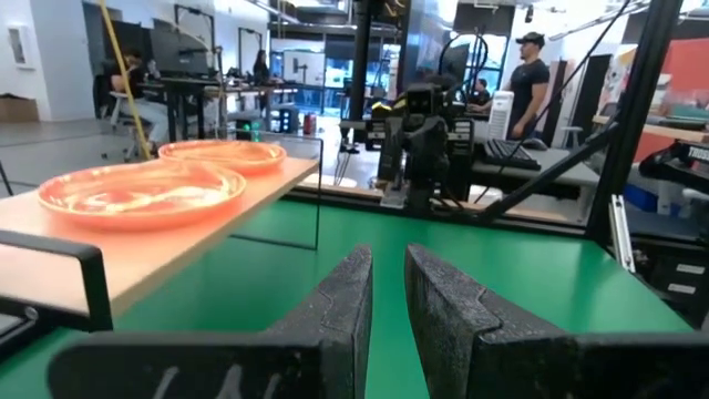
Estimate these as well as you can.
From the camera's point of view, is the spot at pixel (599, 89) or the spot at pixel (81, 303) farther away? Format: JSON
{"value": "spot at pixel (599, 89)"}
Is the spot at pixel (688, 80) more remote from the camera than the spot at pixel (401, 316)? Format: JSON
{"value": true}
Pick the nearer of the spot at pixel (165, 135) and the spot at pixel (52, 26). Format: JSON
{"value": "spot at pixel (165, 135)"}
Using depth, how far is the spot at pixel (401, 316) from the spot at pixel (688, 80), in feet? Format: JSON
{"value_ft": 10.6}
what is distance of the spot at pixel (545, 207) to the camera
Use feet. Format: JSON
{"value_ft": 2.9}
